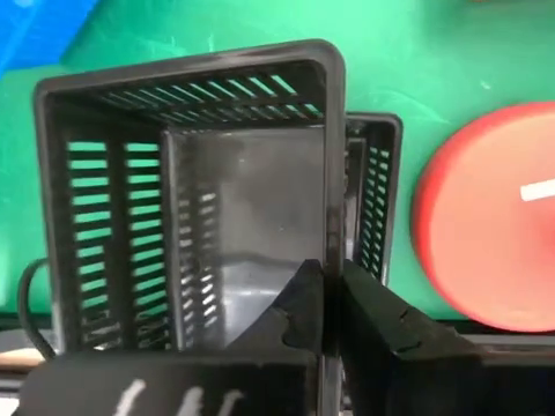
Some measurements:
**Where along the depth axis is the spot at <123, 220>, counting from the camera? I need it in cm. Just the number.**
16.2

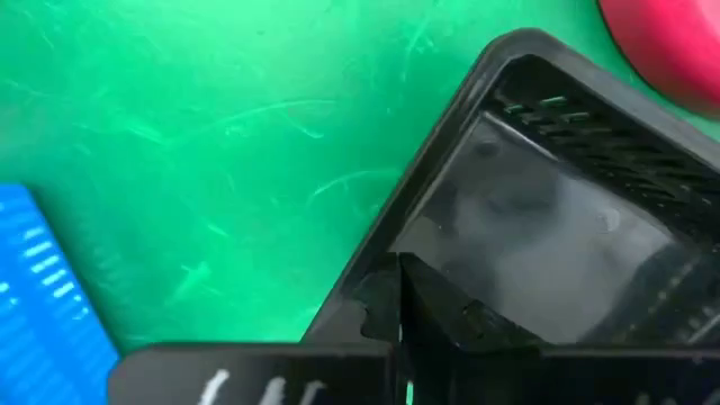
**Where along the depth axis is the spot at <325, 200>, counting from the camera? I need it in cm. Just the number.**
14.8

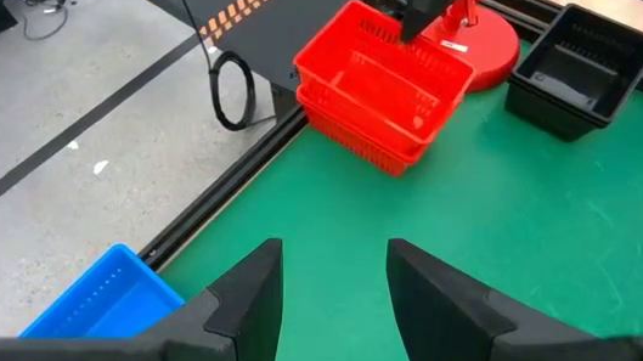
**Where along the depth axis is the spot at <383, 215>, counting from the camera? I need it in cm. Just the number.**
43.3

